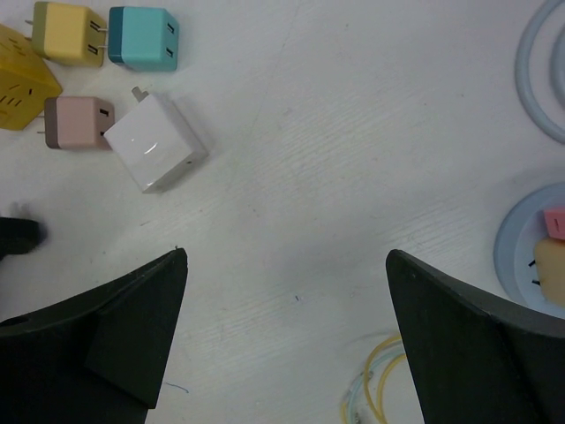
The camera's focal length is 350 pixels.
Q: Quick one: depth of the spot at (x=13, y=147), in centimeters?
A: Around 30.8 centimeters.
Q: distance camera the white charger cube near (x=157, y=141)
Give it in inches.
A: Around 10.0 inches.
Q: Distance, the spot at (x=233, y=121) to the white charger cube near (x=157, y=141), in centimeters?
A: Around 5.9 centimeters.
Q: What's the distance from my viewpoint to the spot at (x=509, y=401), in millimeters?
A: Around 68 millimeters.
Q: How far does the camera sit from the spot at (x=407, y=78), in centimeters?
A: Around 24.9 centimeters.
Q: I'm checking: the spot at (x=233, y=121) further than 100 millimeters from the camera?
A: Yes.
